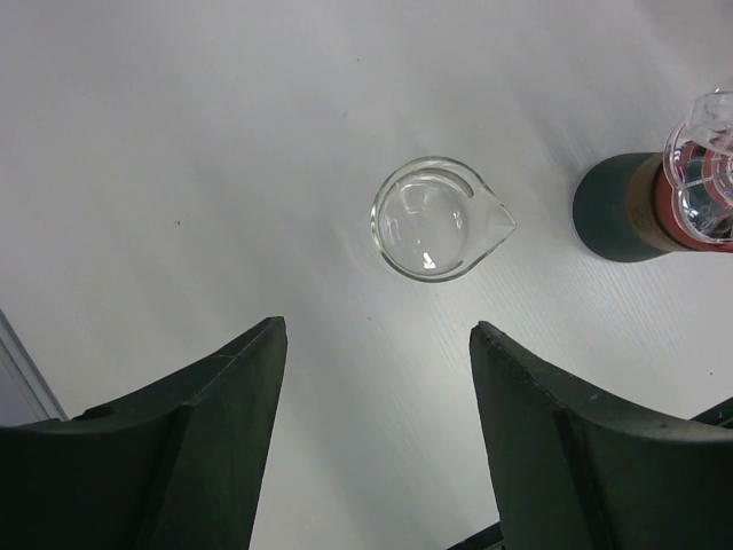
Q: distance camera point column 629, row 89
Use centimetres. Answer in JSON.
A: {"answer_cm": 37.2}
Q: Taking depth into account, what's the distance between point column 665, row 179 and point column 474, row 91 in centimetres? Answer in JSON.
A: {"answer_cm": 17.6}
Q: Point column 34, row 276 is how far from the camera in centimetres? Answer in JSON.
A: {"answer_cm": 41.0}
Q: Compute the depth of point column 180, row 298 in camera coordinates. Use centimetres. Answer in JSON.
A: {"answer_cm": 40.3}
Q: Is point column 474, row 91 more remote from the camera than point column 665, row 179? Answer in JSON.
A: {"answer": true}
